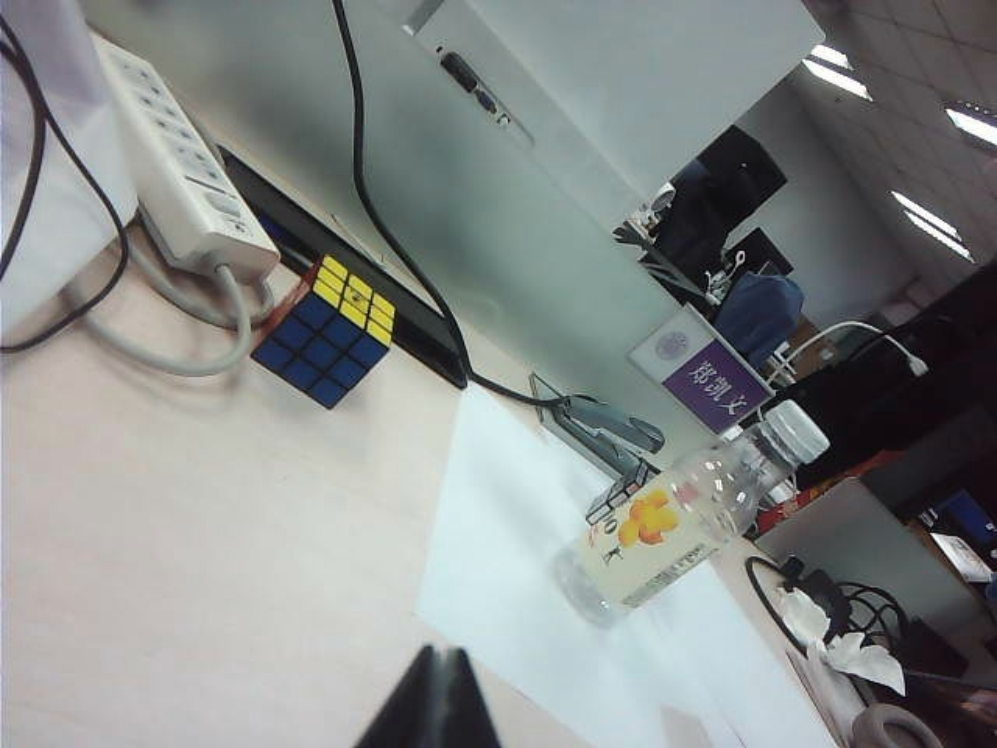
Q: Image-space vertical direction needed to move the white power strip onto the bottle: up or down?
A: Down
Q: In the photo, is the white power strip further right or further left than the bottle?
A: Left
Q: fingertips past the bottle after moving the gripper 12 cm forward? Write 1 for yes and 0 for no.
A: 0
